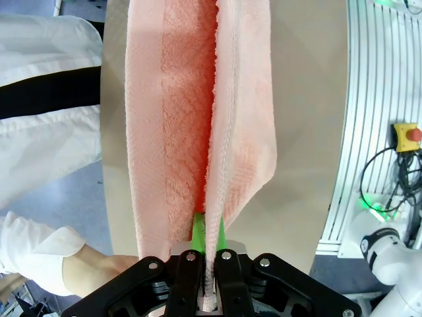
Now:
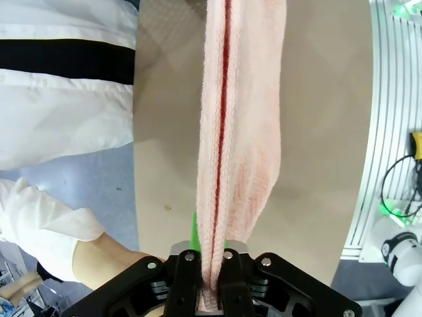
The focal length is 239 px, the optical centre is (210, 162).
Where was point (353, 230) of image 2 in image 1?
[330, 225]
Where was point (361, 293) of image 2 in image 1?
[346, 286]
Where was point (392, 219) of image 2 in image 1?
[372, 214]
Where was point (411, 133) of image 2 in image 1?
[392, 124]
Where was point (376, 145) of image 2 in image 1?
[354, 137]
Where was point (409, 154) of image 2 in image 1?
[391, 147]
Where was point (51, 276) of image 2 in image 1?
hidden
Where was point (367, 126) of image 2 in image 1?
[341, 116]
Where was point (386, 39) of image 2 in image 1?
[366, 27]
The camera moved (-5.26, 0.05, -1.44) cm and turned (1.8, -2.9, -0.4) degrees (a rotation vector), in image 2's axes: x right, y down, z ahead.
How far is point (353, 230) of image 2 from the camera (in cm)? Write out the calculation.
Same point in image 1: (330, 225)
Lens distortion: too large to triangulate
Depth ≈ 66.9 cm
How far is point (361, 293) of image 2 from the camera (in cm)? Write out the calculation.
Same point in image 1: (346, 286)
Lens distortion: too large to triangulate
Depth ≈ 152.3 cm
